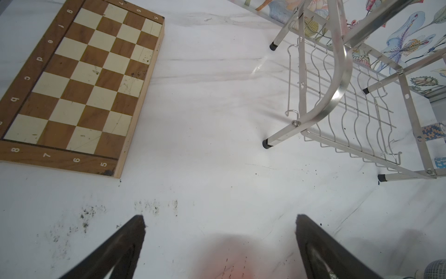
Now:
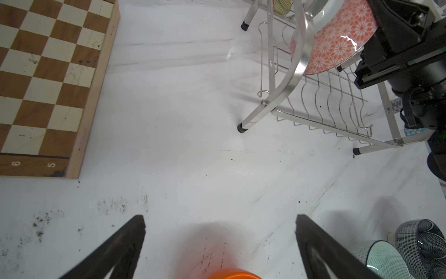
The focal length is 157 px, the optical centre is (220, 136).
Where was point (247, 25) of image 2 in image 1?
[275, 46]
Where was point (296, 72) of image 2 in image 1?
[333, 99]
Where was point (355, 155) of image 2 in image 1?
[380, 181]
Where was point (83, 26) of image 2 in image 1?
[136, 43]
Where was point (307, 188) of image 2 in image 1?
[329, 211]
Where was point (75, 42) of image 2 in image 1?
[129, 57]
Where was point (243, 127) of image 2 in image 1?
[269, 143]
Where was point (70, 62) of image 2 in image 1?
[124, 74]
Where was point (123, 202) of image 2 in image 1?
[156, 204]
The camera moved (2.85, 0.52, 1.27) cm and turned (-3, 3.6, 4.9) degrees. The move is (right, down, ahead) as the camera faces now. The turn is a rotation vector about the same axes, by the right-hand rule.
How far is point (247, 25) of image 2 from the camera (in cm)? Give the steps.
Same point in image 1: (275, 46)
Lens distortion: small, but non-square pixels can throw off triangulation
Depth ≈ 34.0 cm
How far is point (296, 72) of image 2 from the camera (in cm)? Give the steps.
Same point in image 1: (333, 99)
Lens distortion: small, but non-square pixels can throw off triangulation
Depth ≈ 16.1 cm
